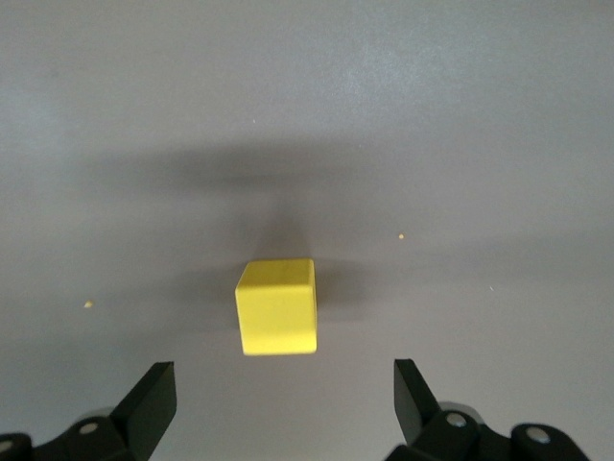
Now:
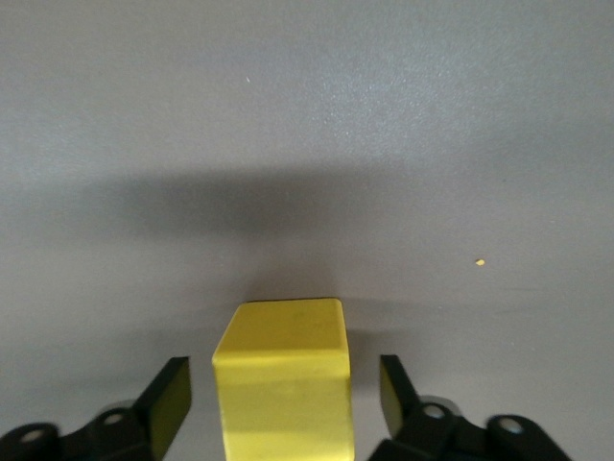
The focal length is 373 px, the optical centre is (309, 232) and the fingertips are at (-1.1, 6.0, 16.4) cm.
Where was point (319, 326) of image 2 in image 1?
[298, 273]
